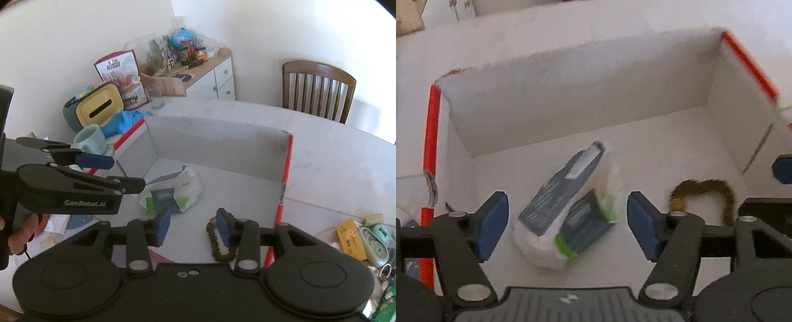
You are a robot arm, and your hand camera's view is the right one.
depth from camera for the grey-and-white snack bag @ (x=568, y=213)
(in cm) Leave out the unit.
25.1
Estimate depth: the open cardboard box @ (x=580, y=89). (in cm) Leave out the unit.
29.9
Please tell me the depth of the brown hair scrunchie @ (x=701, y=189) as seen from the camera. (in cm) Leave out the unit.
29.7
